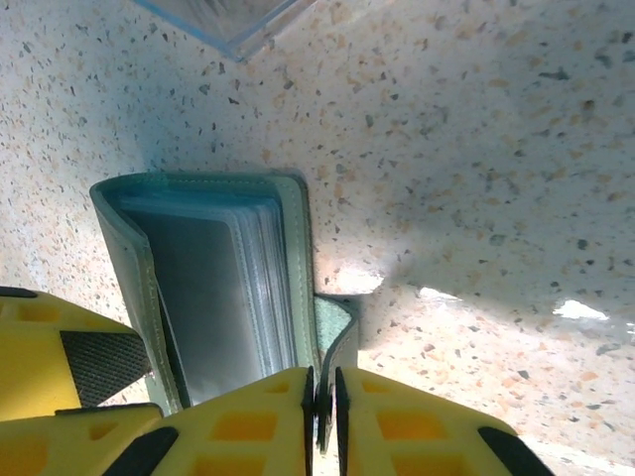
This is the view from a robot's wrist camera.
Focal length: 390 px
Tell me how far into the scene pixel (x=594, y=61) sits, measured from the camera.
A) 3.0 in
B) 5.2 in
A) 3.0 in
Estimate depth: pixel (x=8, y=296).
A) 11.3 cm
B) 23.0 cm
A) 11.3 cm
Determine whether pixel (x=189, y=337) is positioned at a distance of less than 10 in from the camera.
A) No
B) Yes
B) Yes
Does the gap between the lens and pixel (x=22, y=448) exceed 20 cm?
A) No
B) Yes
A) No
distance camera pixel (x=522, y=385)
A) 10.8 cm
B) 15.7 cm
A) 10.8 cm
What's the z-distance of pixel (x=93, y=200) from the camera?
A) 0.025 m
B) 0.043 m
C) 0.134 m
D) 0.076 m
C) 0.134 m
